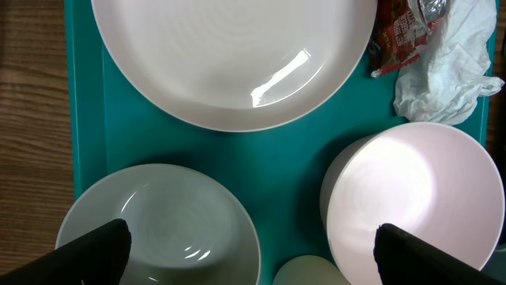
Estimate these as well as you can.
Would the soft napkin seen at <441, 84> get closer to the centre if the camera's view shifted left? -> no
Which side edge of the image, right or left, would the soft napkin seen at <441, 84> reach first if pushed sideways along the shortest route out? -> right
